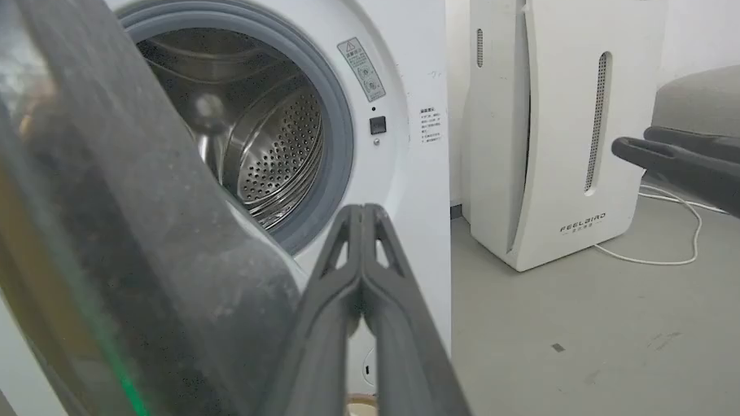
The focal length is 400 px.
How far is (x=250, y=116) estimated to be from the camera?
809 mm

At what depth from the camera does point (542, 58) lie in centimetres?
73.8

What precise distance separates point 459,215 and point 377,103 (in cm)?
81.0

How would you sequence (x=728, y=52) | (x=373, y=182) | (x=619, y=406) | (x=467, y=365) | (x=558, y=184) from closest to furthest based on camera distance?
(x=373, y=182) < (x=619, y=406) < (x=467, y=365) < (x=558, y=184) < (x=728, y=52)

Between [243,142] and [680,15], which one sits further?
[680,15]

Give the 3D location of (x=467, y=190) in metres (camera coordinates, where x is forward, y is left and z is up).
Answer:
(1.182, -0.287, 0.054)

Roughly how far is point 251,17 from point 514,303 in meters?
0.777

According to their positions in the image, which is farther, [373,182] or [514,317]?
[514,317]

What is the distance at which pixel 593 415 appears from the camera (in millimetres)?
636

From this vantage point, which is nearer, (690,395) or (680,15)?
(690,395)

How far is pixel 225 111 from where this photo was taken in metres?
0.789

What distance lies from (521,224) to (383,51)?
60.0 cm

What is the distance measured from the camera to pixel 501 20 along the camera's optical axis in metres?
0.770

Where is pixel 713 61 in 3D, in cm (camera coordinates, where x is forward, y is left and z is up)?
(133.2, -121.0, 51.6)

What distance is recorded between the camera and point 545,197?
883 millimetres

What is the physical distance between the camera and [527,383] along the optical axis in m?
0.704

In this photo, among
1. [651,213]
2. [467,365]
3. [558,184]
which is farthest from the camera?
[651,213]

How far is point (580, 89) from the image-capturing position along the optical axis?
2.607 feet

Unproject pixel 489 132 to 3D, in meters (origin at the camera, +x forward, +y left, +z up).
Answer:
(0.918, -0.276, 0.177)

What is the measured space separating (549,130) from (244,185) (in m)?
0.649

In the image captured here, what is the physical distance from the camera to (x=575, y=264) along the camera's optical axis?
0.982 metres

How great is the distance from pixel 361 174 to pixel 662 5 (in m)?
0.768

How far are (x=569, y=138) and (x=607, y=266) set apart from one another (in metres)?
0.352
